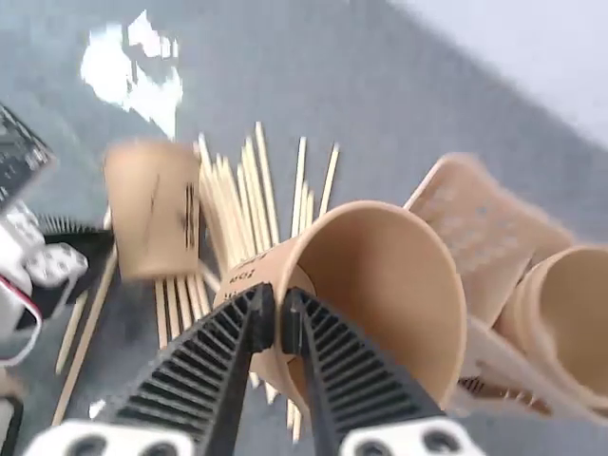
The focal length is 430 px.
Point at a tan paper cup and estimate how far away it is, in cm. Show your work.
Location: (150, 176)
Edges: (152, 142), (152, 276)
Size in pixels = 276 - 142 = 134 px
Real size ≈ 9.3 cm
Distance = focal length * real size / size in pixels = 430 * 9.3 / 134 = 29.8 cm
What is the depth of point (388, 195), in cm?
39.6
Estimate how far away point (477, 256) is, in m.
0.299
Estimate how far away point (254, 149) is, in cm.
39.3
